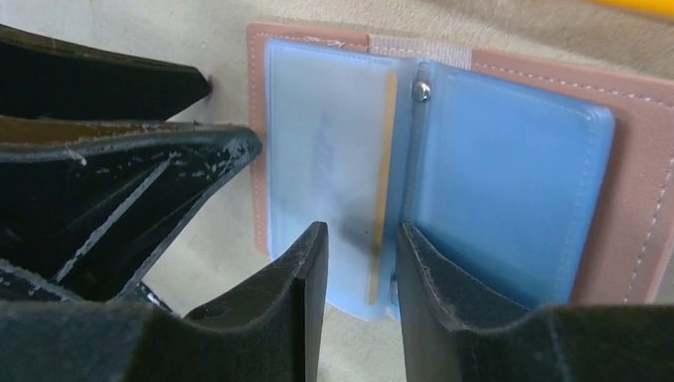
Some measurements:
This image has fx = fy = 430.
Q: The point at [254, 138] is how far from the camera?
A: The depth of the point at [254, 138] is 16.6 centimeters.
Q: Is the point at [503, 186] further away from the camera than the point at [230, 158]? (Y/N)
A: N.
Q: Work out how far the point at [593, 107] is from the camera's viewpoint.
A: Looking through the camera, the point at [593, 107] is about 10.2 centimeters away.
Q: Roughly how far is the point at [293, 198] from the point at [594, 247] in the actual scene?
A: Going straight from the point at [293, 198] to the point at [594, 247] covers 10.9 centimeters.
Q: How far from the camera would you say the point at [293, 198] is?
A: In camera coordinates, the point at [293, 198] has a depth of 17.6 centimeters.
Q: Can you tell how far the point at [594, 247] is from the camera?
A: The point at [594, 247] lies at roughly 11.6 centimeters from the camera.
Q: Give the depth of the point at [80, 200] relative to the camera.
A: From where the picture was taken, the point at [80, 200] is about 13.5 centimeters away.
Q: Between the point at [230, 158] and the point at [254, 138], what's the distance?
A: Going straight from the point at [230, 158] to the point at [254, 138] covers 1.2 centimeters.
